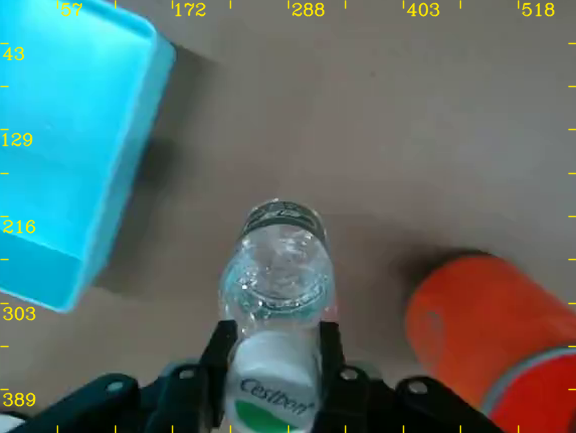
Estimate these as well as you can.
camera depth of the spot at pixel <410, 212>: 511 mm
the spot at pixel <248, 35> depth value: 451 mm
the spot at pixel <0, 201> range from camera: 505 mm
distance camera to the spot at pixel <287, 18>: 446 mm
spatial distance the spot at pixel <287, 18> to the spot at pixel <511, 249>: 422 mm
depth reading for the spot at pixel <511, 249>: 526 mm
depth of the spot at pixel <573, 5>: 441 mm
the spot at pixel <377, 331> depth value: 560 mm
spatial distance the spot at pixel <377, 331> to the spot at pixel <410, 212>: 181 mm
